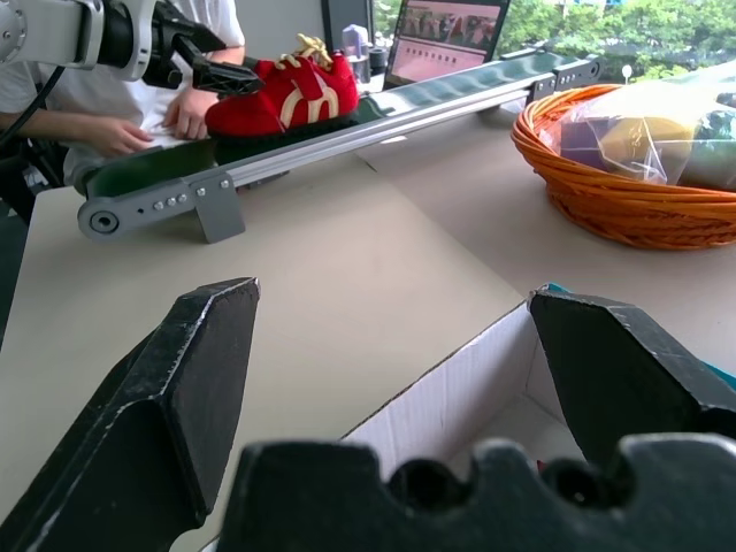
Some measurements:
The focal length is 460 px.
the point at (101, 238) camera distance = 36.5 cm.
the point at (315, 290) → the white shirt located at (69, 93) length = 78.5 cm.
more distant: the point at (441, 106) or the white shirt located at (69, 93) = The white shirt located at (69, 93).
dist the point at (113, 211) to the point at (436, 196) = 29.8 cm.
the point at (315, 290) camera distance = 36.6 cm.
